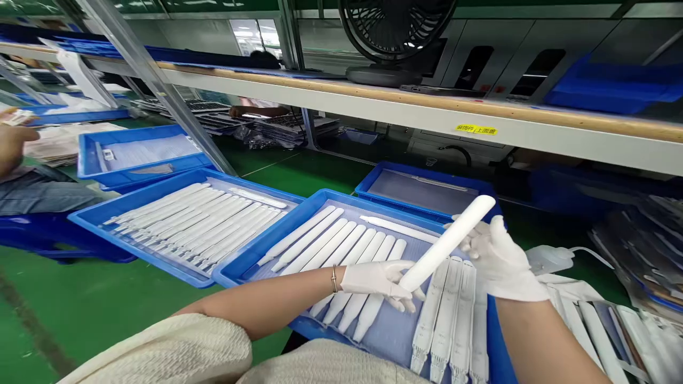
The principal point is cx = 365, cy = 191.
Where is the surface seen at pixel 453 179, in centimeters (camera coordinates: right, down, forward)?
(43.7, -7.9, 83.0)

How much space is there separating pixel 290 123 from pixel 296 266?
1.16m

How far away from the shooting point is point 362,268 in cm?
29.2

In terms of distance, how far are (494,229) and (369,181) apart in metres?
0.57

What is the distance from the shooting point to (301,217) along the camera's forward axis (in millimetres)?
511

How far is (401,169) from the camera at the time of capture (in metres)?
0.88

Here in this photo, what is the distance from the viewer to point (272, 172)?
3.658 feet

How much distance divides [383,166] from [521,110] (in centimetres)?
67.9

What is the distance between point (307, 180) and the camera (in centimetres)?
116.8

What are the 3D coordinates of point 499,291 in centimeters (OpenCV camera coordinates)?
(19.5, 19.3, 24.3)

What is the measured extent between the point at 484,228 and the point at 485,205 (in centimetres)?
6.5

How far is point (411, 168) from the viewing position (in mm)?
868

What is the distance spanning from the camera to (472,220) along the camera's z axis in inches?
11.00

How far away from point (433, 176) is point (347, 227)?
1.937 ft

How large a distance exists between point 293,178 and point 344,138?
1008 millimetres

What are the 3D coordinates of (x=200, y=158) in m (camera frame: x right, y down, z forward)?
(-0.722, -0.193, 0.723)

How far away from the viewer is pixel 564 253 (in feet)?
1.39

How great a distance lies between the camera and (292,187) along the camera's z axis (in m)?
1.17
